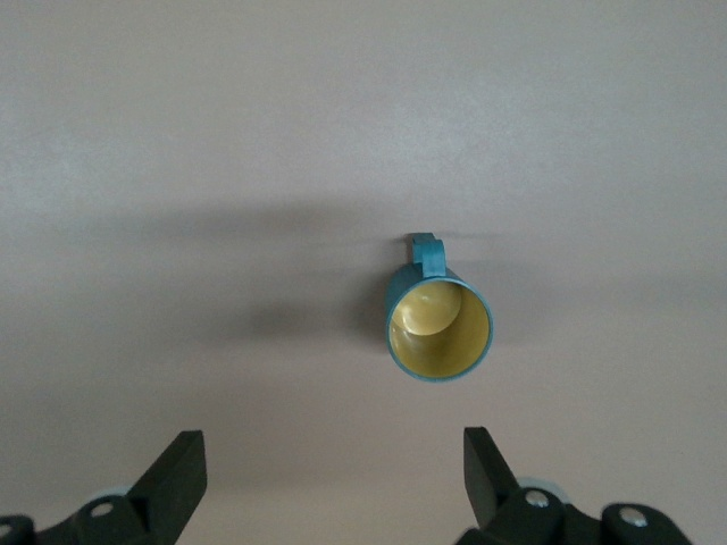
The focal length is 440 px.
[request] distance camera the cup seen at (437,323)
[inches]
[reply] Seen from the camera, the cup seen at (437,323) lies at a depth of 16.8 inches.
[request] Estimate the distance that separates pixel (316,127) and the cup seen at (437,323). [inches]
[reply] distance from pixel (316,127) to the cup seen at (437,323) is roughly 8.4 inches
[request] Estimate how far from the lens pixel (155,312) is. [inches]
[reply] From the viewpoint of this photo, pixel (155,312) is 17.0 inches away.
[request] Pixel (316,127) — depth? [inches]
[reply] The picture puts pixel (316,127) at a depth of 15.4 inches.
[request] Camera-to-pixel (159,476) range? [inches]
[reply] The depth of pixel (159,476) is 4.7 inches.
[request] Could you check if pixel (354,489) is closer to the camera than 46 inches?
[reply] Yes.
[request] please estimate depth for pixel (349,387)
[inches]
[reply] Pixel (349,387) is at a depth of 17.6 inches.
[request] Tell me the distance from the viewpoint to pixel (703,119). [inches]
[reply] From the lens, pixel (703,119) is about 15.1 inches away.
